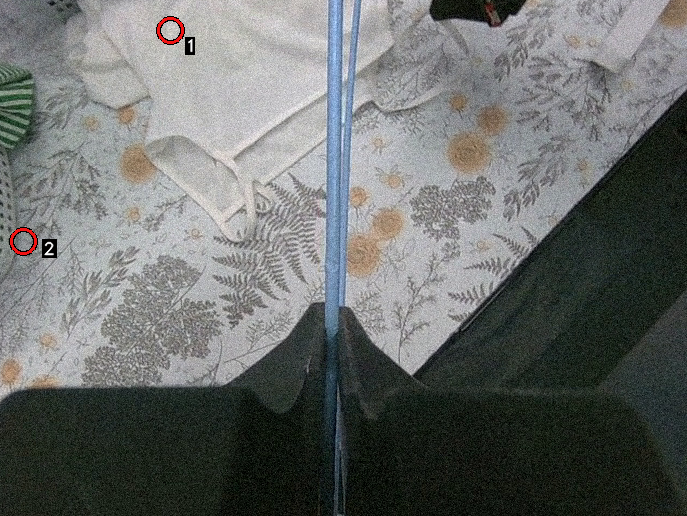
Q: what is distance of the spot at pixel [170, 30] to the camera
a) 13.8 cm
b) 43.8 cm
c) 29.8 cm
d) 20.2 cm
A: b)
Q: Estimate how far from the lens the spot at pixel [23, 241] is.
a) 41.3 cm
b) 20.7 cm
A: a)
